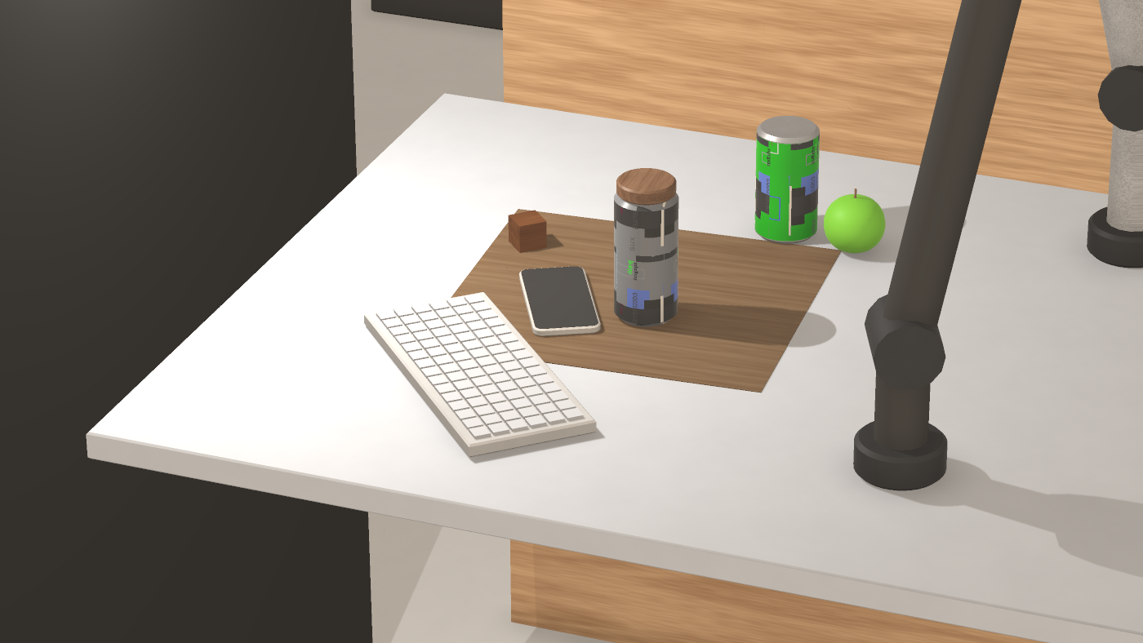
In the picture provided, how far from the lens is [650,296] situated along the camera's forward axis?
3789 mm

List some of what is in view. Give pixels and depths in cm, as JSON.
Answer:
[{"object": "phone", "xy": [559, 301], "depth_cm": 384.5}, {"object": "jar", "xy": [646, 247], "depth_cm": 376.5}]

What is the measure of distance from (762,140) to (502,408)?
1.627 feet

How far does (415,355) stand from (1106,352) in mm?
686

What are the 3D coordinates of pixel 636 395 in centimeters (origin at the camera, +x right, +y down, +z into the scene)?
(6.3, 7.2, 368.2)

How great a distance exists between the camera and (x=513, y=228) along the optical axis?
3968 millimetres

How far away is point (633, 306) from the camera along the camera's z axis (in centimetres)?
379.7

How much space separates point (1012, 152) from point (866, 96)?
0.182m

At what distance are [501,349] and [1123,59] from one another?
706 millimetres

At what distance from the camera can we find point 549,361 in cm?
374.4

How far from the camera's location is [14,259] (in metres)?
3.679

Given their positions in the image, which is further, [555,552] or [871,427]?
[555,552]

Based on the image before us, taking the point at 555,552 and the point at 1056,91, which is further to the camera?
the point at 555,552

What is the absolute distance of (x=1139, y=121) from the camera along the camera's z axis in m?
3.855

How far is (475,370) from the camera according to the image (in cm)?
369.1

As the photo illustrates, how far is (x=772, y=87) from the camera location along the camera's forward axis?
4.421m

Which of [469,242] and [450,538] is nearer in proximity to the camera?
[469,242]

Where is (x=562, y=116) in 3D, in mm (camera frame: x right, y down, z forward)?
(-11, -233, 4284)
